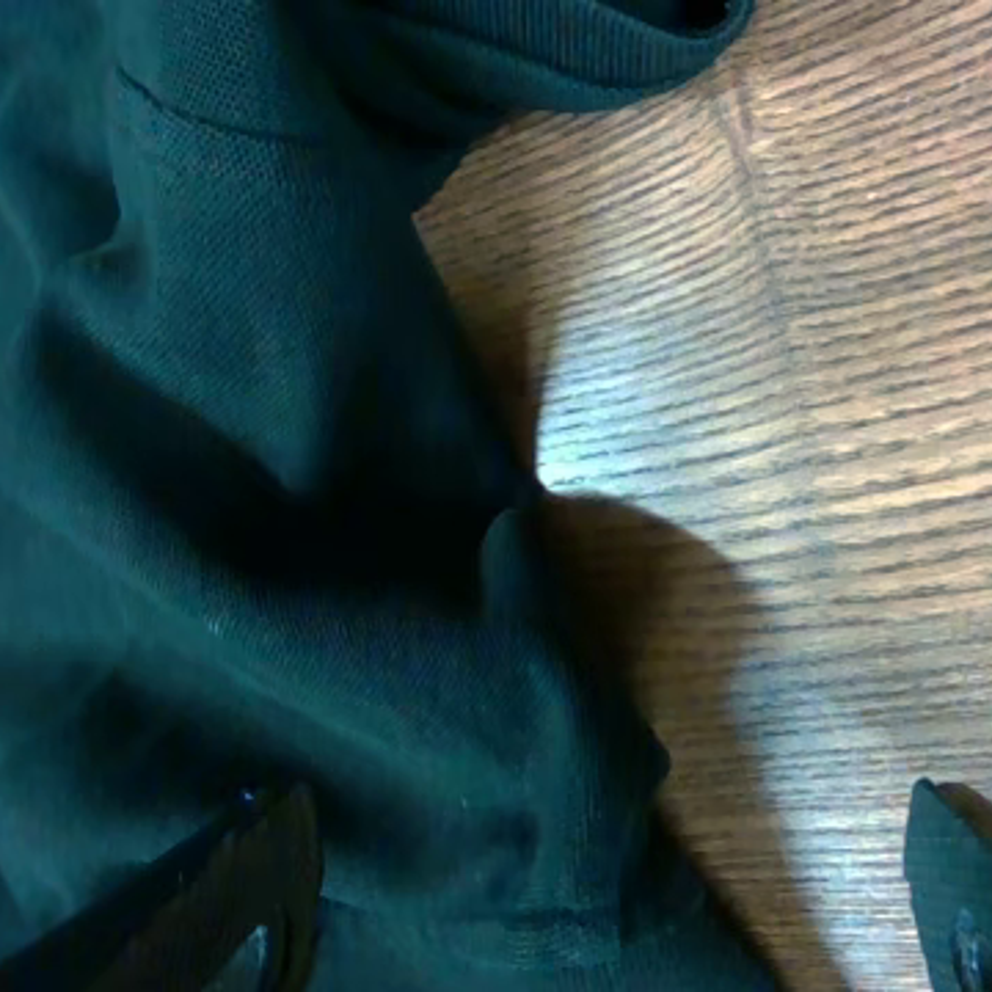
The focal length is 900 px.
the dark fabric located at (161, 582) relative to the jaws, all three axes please 2.8 inches to the left / 0.1 inches up / 1.8 inches forward.
